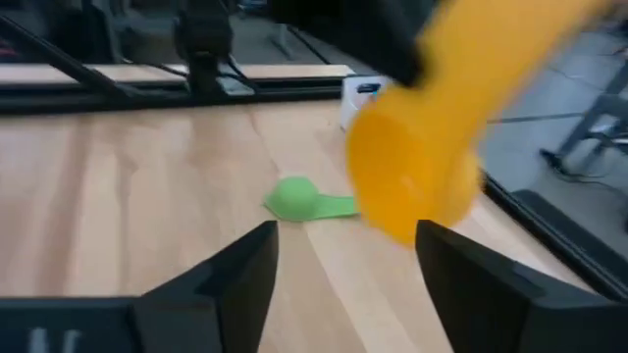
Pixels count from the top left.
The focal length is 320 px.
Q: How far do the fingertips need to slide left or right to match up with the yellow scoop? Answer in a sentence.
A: To line the gripper up with the yellow scoop, it needs to move 4.1 cm to the right.
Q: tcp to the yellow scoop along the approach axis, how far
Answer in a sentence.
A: To be level with the yellow scoop, the gripper must still advance 0.8 cm.
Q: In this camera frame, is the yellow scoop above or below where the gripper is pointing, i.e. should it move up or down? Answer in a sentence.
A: In this camera frame, the fingers aim at the yellow scoop once they move up.
